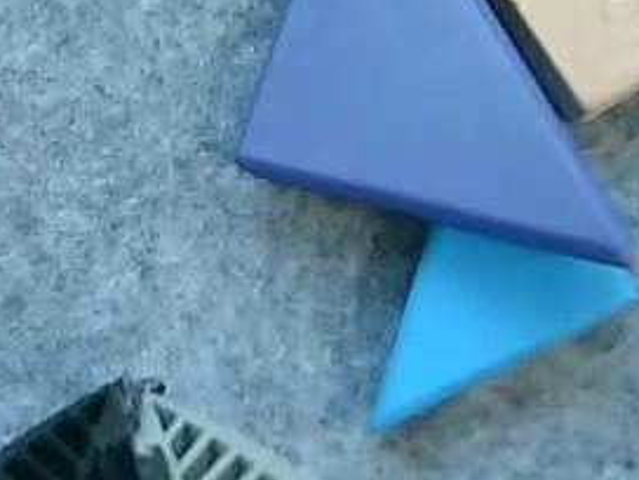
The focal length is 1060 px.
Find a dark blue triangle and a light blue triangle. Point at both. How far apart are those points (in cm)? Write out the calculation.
Dark blue triangle: pixel (398, 100), depth ≈ 12.1 cm
Light blue triangle: pixel (492, 300), depth ≈ 12.1 cm
Gap in the image plane ≈ 2.5 cm
Depth gap = 12.1 - 12.1 = 0.0 cm
Total distance = √(gap in the image plane² + depth gap²) = √(2.5² + 0.0²) = 2.5 cm
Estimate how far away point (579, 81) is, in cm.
12.2
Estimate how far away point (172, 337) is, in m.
0.137
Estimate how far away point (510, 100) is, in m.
0.116
